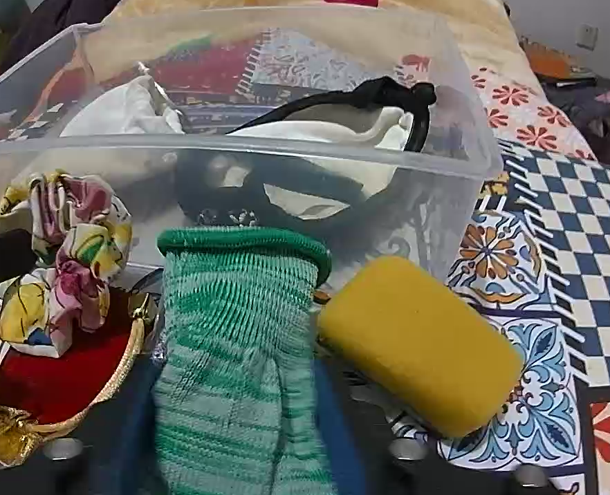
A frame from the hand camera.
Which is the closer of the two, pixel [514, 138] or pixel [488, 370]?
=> Going with pixel [488, 370].
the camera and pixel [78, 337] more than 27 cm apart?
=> No.
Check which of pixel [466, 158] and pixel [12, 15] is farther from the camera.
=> Pixel [12, 15], I'd say.
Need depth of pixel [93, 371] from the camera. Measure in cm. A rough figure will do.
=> 12 cm, roughly.
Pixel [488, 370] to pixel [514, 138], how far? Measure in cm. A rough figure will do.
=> About 29 cm, straight-line.
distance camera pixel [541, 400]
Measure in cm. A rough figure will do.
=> Its depth is about 14 cm.
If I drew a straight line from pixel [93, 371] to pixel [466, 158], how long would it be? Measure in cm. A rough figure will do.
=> I get 15 cm.
